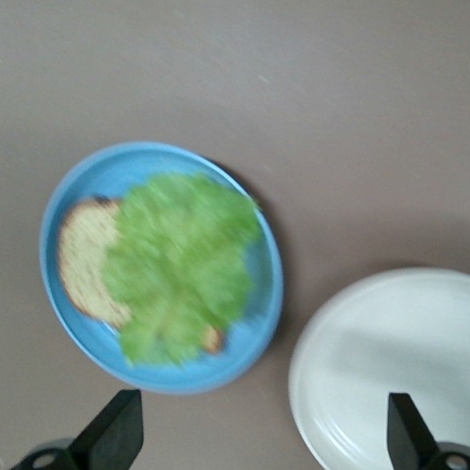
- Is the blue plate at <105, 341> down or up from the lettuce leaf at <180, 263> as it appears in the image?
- down
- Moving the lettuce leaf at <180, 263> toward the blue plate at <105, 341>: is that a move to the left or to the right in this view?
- left
